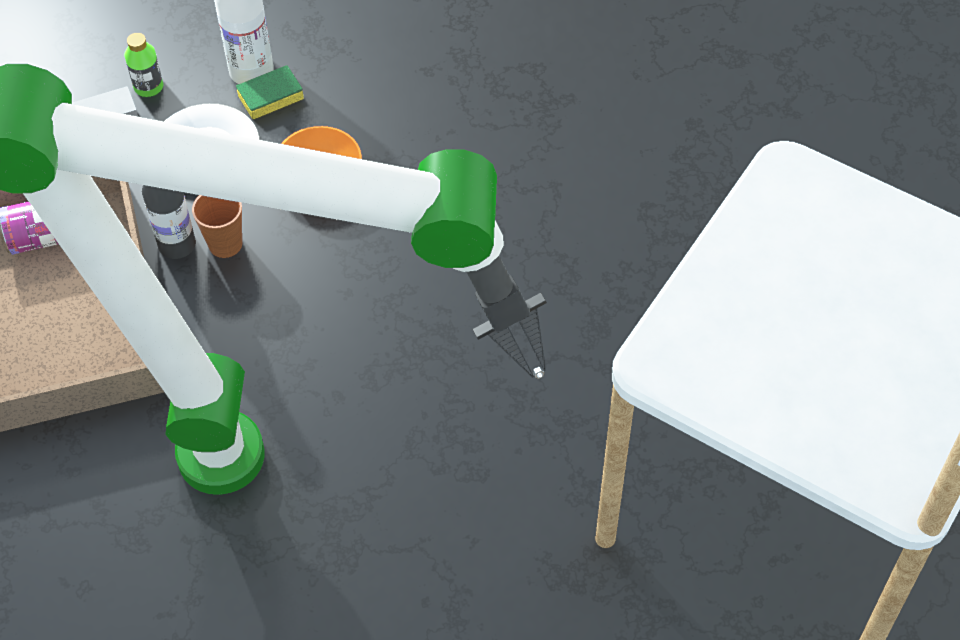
[request] Where along the depth axis is the cup at (219, 224), counting from the camera?
[reply] Roughly 8.4 feet.
[request] Tell me the distance from the viewpoint to the sponge at (270, 92).
[reply] That's 8.9 feet.
[request] Estimate the camera's range to the bottle at (169, 221).
[reply] About 8.1 feet.
[request] Q: distance between the bottle at (169, 221) and the surface at (331, 201)?
[reply] Somewhere around 2.3 feet.
[request] Length of the straight line joining the sponge at (270, 92) and the cup at (219, 224)?
[reply] 0.9 feet or so.
[request] When you look at this photo, can you tell me which of the two, the surface at (23, 318) or the surface at (331, 201), is positioned farther away from the camera that took it?
[reply] The surface at (23, 318), it's more distant.
[request] What depth would a depth sensor at the camera report for the surface at (397, 496)?
[reply] 7.6 feet, roughly.
[request] Guess how far the surface at (215, 457) is from the lens.
[reply] The depth is 7.5 feet.
